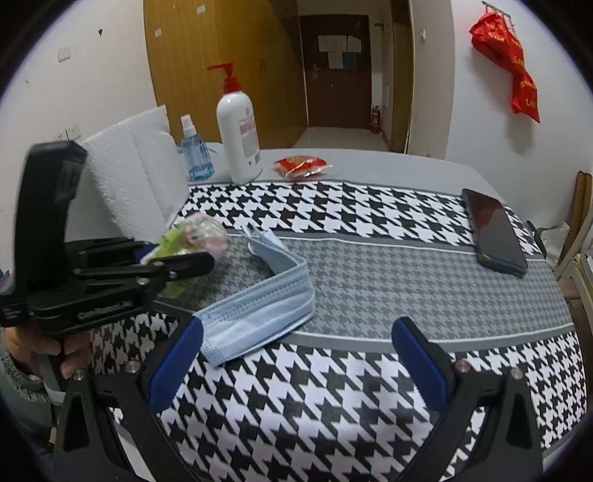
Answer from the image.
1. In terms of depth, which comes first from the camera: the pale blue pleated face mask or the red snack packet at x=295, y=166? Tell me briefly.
That would be the pale blue pleated face mask.
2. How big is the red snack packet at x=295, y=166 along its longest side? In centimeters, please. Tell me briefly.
7.5 cm or so.
